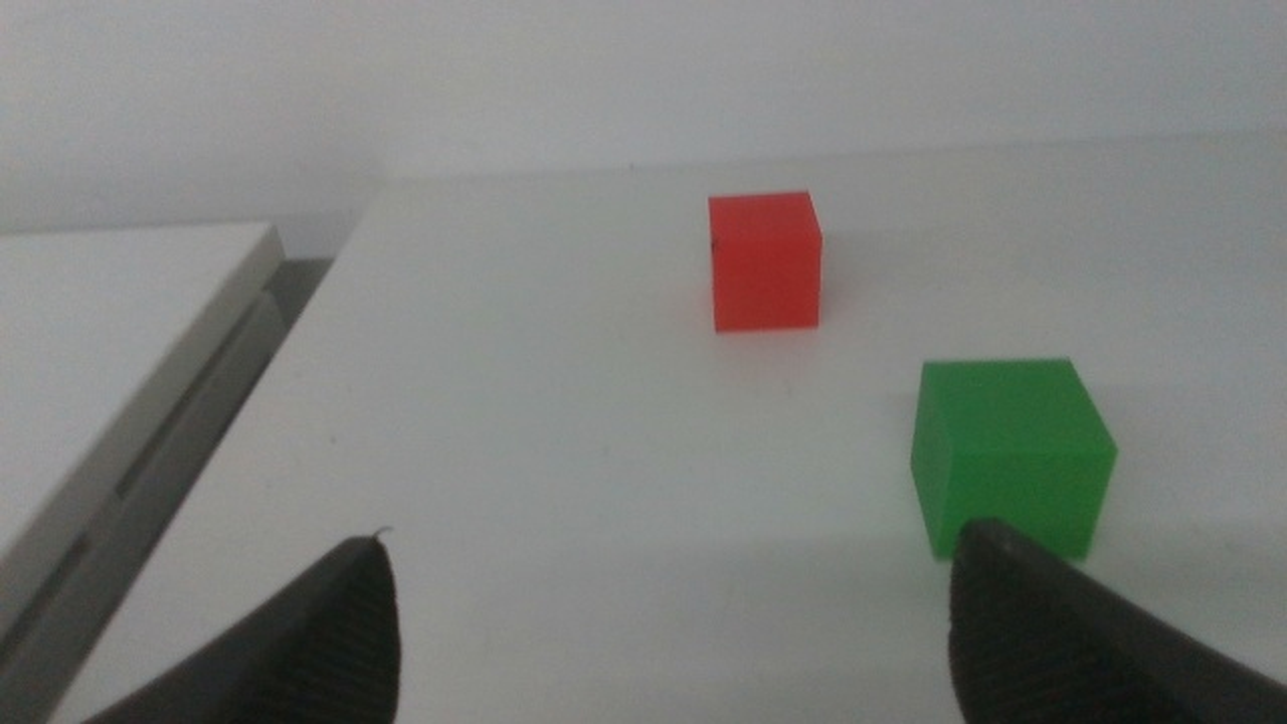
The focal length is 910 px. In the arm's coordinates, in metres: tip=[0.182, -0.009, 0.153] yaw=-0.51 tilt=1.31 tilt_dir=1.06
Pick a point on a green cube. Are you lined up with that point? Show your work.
Green cube: at (1014, 453)
Where the gripper would land if it went straight down: below the picture
Offset right in the picture ~ 0.111 m
Offset up in the picture ~ 0.135 m
Picture right, in the arm's axes = (cos(yaw), sin(yaw)) = (cos(-0.51), sin(-0.51)) = (0.873, -0.488)
Picture up, in the arm's axes = (-sin(yaw), cos(yaw)) = (0.488, 0.873)
Move = offset right * picture right + offset up * picture up = 0.111 * (0.873, -0.488) + 0.135 * (0.488, 0.873) = (0.163, 0.064) m
New position = tip + move = (0.182, -0.009) + (0.163, 0.064) = (0.345, 0.055) m
Length of the move = sqrt(0.163**2 + 0.064**2) = 0.175 m
Lined up (within 0.02 m)? 0.175 >= 0.02, so no
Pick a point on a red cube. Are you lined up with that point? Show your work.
Red cube: at (765, 256)
Where the gripper would land if it went straight down: below the picture
Offset right in the picture ~ 0.051 m
Offset up in the picture ~ 0.288 m
Picture right, in the arm's axes = (cos(yaw), sin(yaw)) = (cos(-0.51), sin(-0.51)) = (0.873, -0.488)
Picture up, in the arm's axes = (-sin(yaw), cos(yaw)) = (0.488, 0.873)
Move = offset right * picture right + offset up * picture up = 0.051 * (0.873, -0.488) + 0.288 * (0.488, 0.873) = (0.185, 0.227) m
New position = tip + move = (0.182, -0.009) + (0.185, 0.227) = (0.367, 0.218) m
Length of the move = sqrt(0.185**2 + 0.227**2) = 0.293 m
Lined up (within 0.02 m)? 0.293 >= 0.02, so no
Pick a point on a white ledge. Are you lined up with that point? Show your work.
White ledge: at (101, 383)
Where the gripper would land if it went straight down: below the picture
Offset right in the picture ~ -0.272 m
Offset up in the picture ~ 0.281 m
Picture right, in the arm's axes = (cos(yaw), sin(yaw)) = (cos(-0.51), sin(-0.51)) = (0.873, -0.488)
Picture up, in the arm's axes = (-sin(yaw), cos(yaw)) = (0.488, 0.873)
Move = offset right * picture right + offset up * picture up = -0.272 * (0.873, -0.488) + 0.281 * (0.488, 0.873) = (-0.100, 0.378) m
New position = tip + move = (0.182, -0.009) + (-0.100, 0.378) = (0.082, 0.369) m
Length of the move = sqrt((-0.100)**2 + 0.378**2) = 0.391 m
Lined up (within 0.02 m)? 0.391 >= 0.02, so no
